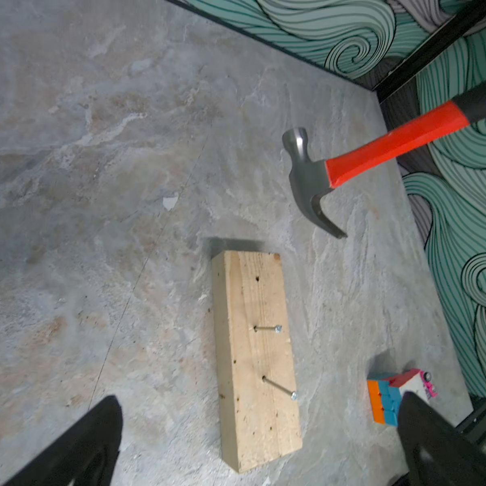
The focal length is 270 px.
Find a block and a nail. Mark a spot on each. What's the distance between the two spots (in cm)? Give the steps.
Block: at (257, 410), depth ≈ 27.3 cm
Nail: at (293, 393), depth ≈ 24.3 cm
Difference in the image plane ≈ 4.4 cm
Depth difference = 27.3 - 24.3 = 3.0 cm
Distance = √(difference in the image plane² + depth difference²) = √(4.4² + 3.0²) = 5.3 cm
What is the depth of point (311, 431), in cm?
34.1
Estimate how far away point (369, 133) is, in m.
0.604
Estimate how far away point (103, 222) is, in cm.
28.4
